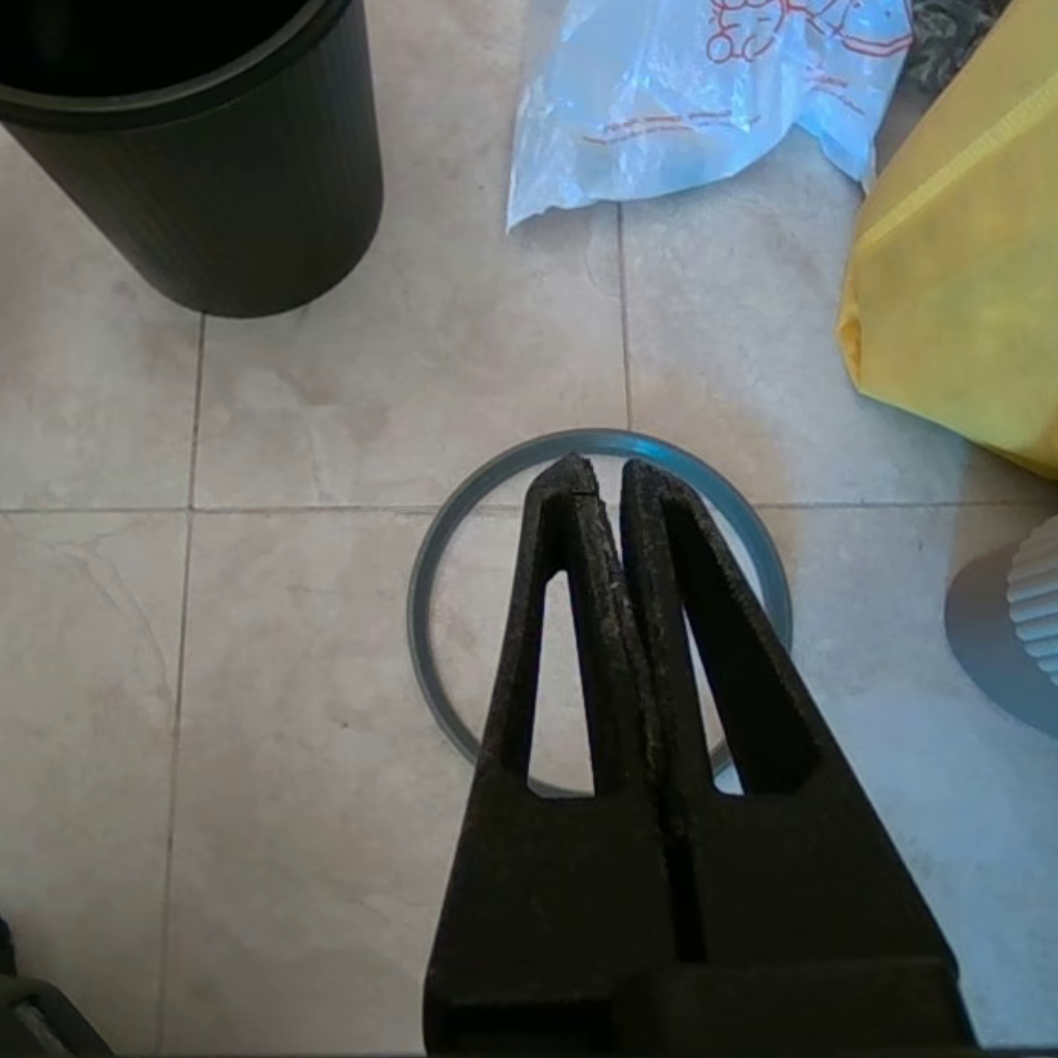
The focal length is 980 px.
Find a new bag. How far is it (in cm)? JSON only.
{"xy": [704, 83], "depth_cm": 66.6}
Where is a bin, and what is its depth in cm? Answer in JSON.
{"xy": [230, 176], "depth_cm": 51.7}
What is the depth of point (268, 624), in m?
0.658
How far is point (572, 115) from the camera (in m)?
0.669
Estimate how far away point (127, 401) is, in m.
0.691
